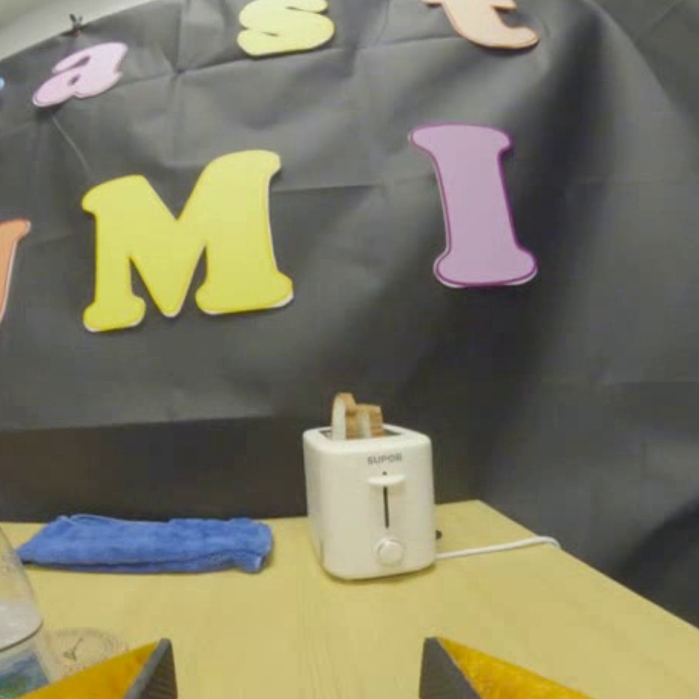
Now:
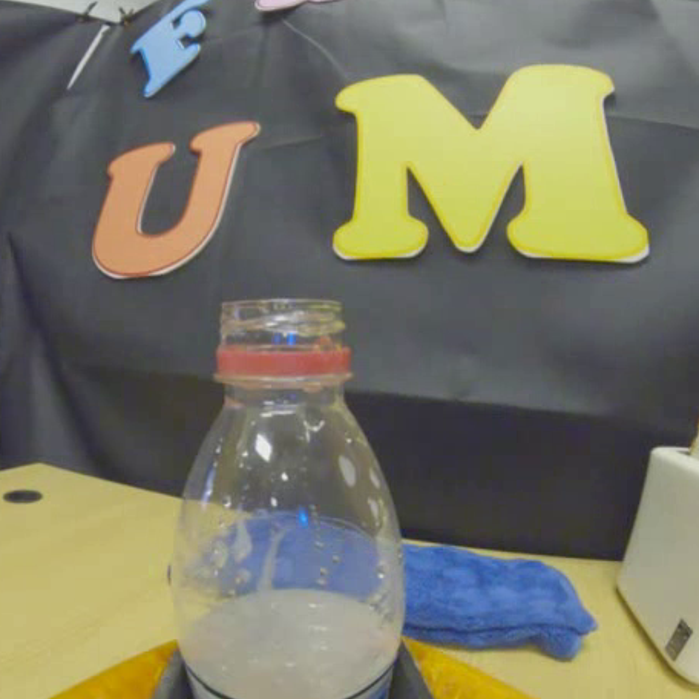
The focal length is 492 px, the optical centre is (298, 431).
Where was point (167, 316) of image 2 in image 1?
out of view
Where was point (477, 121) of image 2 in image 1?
[177, 213]
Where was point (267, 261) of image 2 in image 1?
[40, 338]
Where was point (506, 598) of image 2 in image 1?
[217, 542]
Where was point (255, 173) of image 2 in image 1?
[28, 266]
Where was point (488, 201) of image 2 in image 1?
[183, 276]
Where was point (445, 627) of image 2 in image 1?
[174, 560]
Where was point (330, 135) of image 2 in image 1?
[79, 231]
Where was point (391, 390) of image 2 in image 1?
[130, 421]
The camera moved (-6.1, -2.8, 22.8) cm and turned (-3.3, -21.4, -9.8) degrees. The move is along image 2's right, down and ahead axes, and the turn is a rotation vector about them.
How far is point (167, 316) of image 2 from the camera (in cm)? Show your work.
In image 1: out of view, so can't triangulate
Depth ≈ 60.7 cm
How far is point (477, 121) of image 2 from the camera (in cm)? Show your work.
In image 1: (177, 213)
Lens distortion: too large to triangulate
Depth ≈ 40.9 cm
